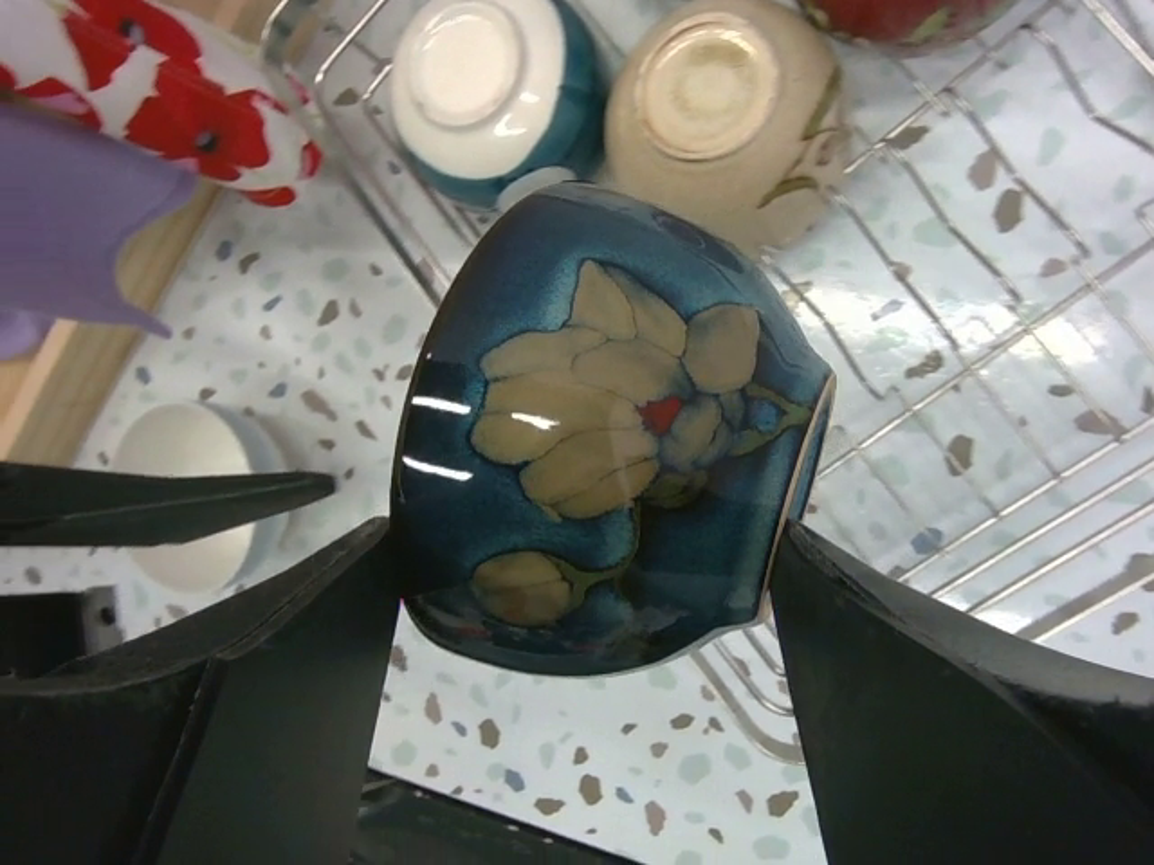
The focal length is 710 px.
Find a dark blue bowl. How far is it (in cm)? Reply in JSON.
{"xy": [615, 424], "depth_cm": 12.6}
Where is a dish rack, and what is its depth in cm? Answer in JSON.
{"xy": [967, 287], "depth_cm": 34.3}
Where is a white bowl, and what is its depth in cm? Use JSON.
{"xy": [186, 440], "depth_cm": 42.5}
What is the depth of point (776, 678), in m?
0.385
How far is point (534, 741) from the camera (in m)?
0.432
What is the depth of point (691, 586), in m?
0.136
